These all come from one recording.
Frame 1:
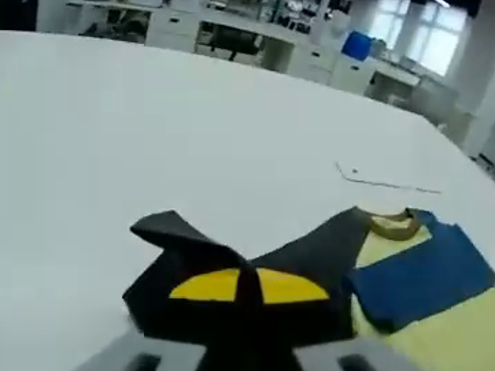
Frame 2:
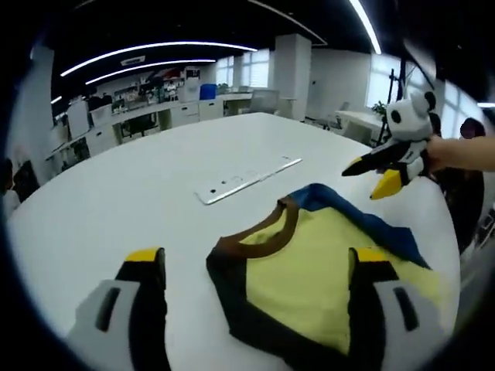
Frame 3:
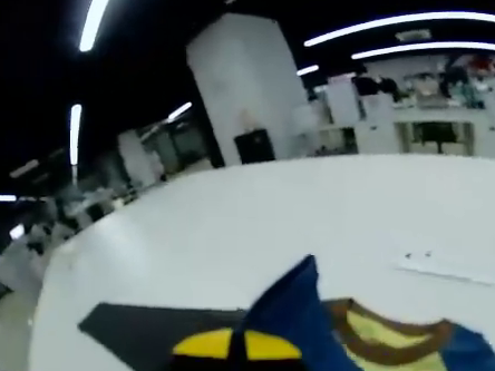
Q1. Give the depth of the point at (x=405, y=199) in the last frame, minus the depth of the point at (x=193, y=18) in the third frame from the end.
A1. -4.8 ft

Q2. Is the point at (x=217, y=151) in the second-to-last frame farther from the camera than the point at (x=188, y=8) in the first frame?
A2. No

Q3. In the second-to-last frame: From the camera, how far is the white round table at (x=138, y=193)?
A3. 1.0 ft

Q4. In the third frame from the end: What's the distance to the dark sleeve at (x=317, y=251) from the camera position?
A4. 1.1 ft

